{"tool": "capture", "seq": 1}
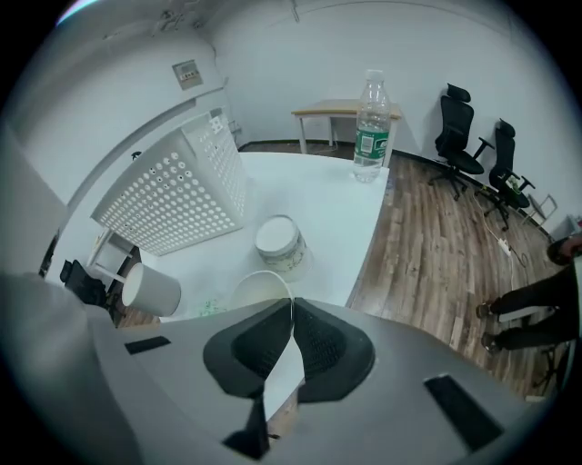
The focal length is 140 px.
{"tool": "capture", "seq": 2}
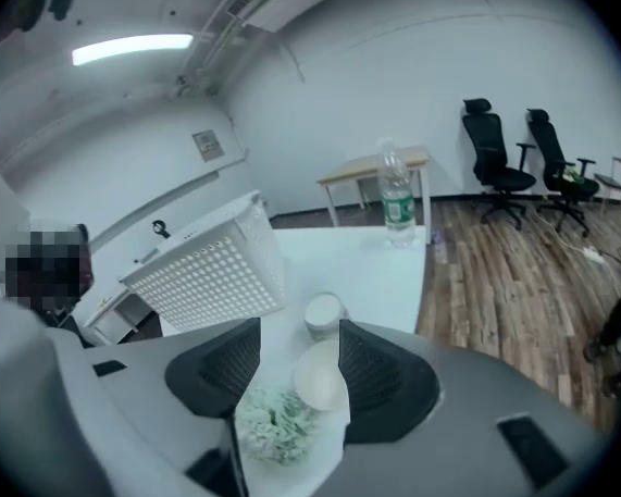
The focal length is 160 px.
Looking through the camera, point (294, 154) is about 97.5 in away.
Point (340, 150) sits 83.4 in from the camera.
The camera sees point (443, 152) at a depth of 58.6 in.
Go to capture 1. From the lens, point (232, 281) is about 8.8 in away.
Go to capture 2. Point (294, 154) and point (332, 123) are 32.4 in apart.
